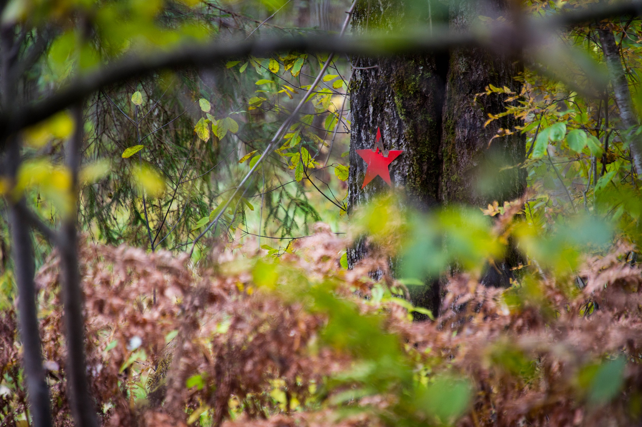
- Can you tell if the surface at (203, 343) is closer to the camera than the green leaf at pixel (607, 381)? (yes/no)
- no
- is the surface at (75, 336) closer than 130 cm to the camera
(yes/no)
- yes
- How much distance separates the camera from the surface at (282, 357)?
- approximately 78.1 cm
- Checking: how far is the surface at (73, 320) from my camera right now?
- approximately 66.5 cm
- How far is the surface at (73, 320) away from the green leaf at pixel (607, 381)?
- approximately 62.3 cm
